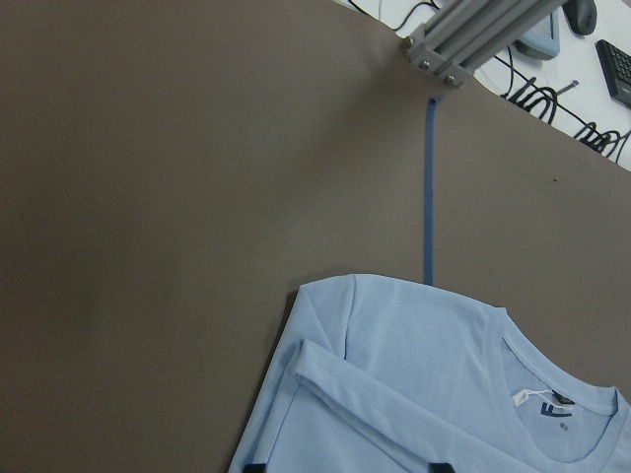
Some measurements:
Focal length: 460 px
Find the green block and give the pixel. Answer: There isn't a green block in this view.
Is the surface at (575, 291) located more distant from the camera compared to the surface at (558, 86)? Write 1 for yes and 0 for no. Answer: 0
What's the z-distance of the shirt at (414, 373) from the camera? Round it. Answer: 13 inches
